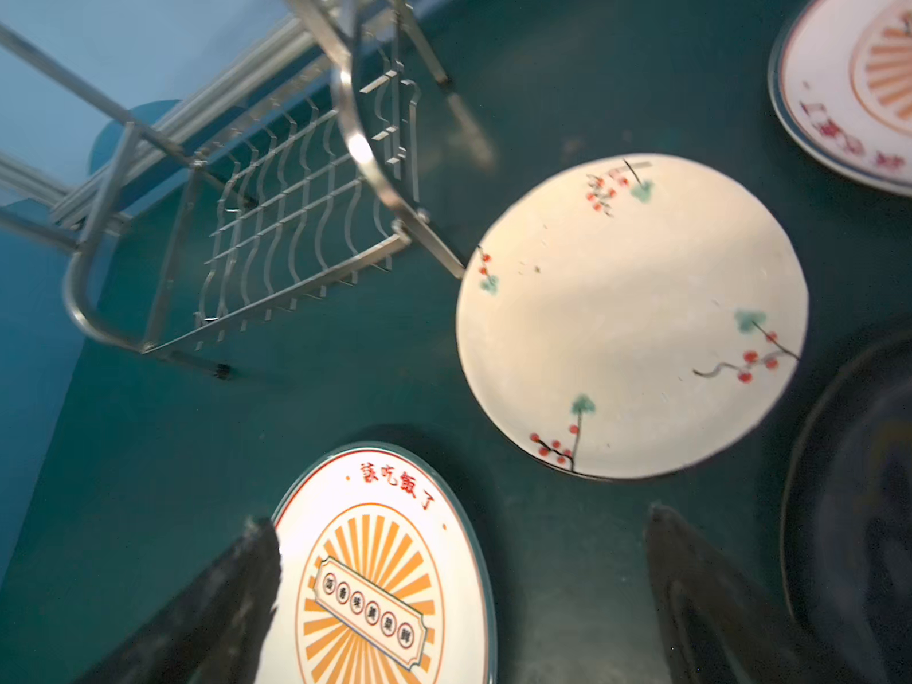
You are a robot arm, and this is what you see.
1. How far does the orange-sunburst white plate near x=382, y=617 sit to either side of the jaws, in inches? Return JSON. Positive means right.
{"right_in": -2}
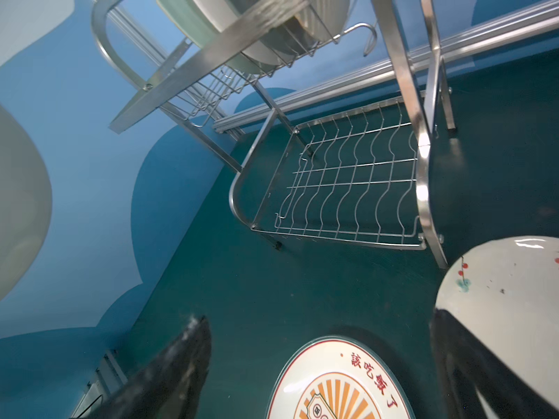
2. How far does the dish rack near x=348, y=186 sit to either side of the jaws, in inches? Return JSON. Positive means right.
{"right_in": 3}
